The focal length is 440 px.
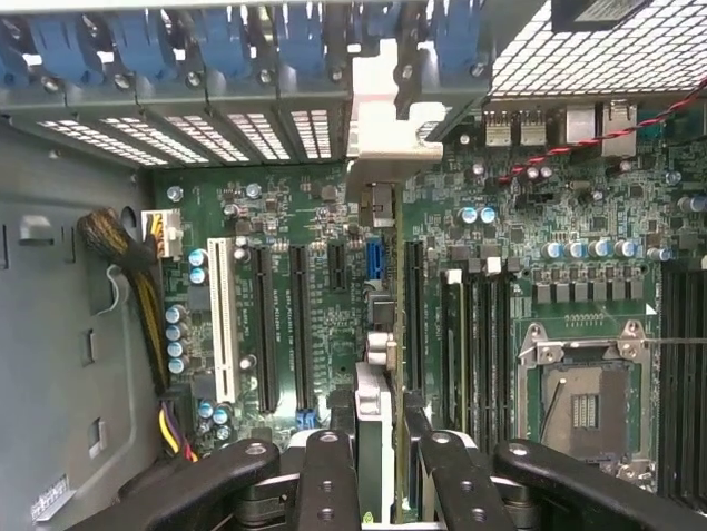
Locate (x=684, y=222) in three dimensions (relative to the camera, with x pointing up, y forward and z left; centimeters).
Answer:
(2.4, 24.2, -18.4)

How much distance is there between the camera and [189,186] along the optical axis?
233 millimetres

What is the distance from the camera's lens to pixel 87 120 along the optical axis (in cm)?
13.6

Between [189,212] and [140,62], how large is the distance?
0.415 feet

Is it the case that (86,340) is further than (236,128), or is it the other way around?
(86,340)

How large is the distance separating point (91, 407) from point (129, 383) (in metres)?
0.031

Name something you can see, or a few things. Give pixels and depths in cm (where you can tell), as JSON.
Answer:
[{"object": "gpu", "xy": [375, 425]}, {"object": "pale silver metal bracket", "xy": [381, 131]}, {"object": "green motherboard", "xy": [287, 220], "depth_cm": 23.5}]

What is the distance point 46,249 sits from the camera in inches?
6.12

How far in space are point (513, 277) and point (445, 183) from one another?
61mm

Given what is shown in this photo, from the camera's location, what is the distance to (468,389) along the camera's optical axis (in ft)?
0.786

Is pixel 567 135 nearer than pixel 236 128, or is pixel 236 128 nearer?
pixel 236 128

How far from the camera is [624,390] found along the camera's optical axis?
0.801 feet

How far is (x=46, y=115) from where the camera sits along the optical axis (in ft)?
0.427

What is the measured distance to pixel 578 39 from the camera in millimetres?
142

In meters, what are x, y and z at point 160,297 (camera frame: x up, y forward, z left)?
(-0.017, 0.231, 0.102)

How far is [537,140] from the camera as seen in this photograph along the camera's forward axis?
0.221 metres

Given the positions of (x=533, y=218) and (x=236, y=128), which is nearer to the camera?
(x=236, y=128)

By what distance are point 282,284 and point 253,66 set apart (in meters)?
0.131
